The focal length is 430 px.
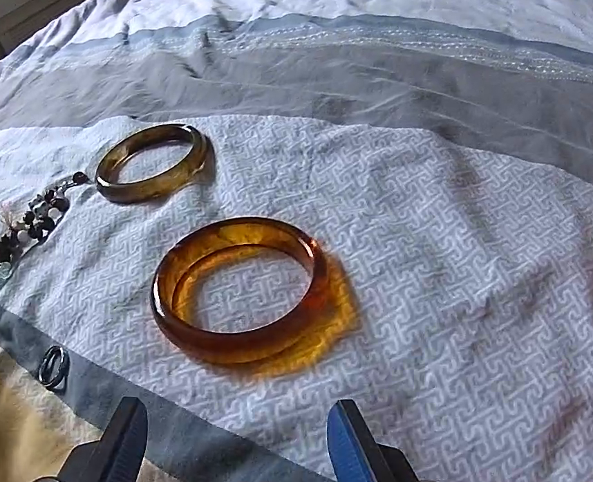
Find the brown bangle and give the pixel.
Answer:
(153, 164)

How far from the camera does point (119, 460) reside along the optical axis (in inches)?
3.03

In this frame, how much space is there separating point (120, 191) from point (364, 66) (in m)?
0.205

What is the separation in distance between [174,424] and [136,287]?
74mm

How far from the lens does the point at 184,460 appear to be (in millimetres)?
130

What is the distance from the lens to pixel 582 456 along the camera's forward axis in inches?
4.30

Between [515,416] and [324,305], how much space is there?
86 mm

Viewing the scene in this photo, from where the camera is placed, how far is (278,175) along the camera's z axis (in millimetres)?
234

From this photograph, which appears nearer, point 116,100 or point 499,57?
point 499,57

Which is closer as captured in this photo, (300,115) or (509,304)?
(509,304)

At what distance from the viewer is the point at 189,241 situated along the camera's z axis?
194mm

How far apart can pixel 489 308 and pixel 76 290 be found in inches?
7.63

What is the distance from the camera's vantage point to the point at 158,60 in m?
0.426

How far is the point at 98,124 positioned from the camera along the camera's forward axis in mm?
332

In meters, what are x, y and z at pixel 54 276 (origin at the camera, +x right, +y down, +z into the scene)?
(-0.132, 0.017, 0.208)

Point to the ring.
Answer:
(55, 366)

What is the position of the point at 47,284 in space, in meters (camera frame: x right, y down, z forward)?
(-0.136, 0.021, 0.205)

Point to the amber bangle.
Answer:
(246, 308)

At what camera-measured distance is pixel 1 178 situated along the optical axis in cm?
31.3

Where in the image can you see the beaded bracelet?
(29,236)

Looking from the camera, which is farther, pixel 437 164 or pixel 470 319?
pixel 437 164
